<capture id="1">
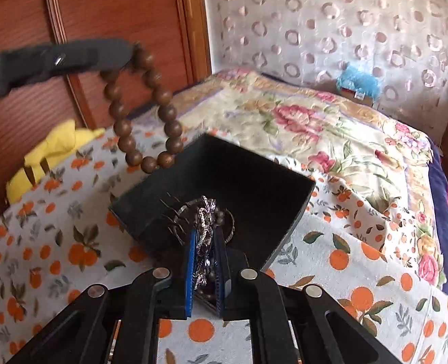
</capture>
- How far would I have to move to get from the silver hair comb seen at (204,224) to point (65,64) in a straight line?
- approx. 11.1 centimeters
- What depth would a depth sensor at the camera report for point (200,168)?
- approx. 23.3 centimeters
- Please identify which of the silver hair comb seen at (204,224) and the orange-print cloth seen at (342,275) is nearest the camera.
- the silver hair comb
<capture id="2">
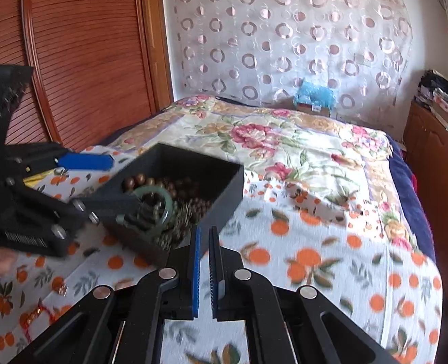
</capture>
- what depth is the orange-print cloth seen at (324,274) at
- approx. 17.8 centimeters
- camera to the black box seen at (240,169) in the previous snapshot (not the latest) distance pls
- approx. 21.0 centimeters
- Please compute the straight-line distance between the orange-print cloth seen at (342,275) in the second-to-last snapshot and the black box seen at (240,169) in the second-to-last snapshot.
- approx. 14.6 centimeters
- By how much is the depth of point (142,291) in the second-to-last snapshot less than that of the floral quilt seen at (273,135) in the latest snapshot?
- 95.2 centimeters
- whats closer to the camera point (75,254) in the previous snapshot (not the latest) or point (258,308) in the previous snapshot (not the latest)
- point (258,308) in the previous snapshot (not the latest)
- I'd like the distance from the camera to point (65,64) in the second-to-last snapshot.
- approx. 6.4 centimeters
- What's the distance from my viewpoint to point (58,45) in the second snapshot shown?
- approx. 53.4 centimeters
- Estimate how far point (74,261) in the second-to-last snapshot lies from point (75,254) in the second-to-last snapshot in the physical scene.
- approx. 0.8 centimeters
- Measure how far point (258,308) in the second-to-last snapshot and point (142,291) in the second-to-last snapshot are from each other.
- approx. 4.1 centimeters
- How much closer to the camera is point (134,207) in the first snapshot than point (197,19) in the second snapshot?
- 140.5 centimeters
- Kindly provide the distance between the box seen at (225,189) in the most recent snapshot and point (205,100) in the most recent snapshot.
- approx. 124.9 centimeters
